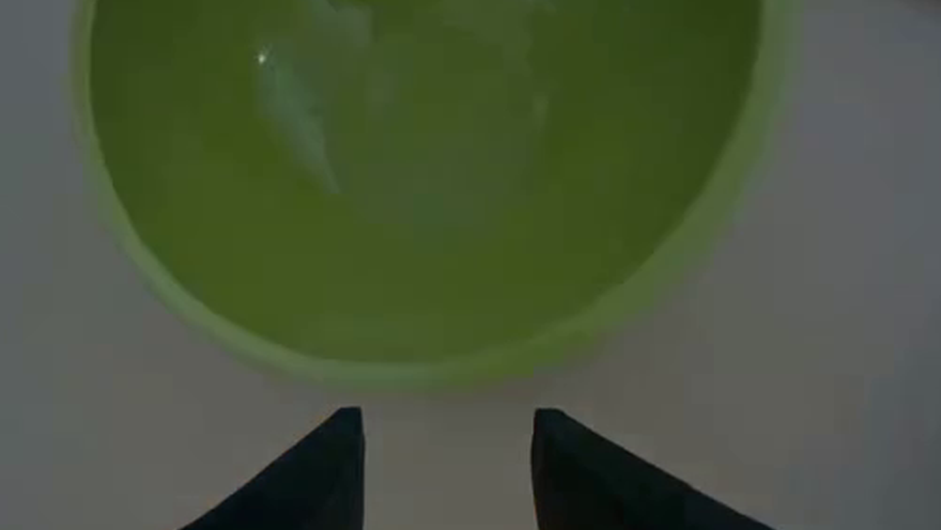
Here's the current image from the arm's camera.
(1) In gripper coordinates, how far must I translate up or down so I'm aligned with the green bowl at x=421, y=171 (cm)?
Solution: You'd move 3cm up.
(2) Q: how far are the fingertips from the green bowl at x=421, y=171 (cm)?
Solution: About 14cm straight-line.
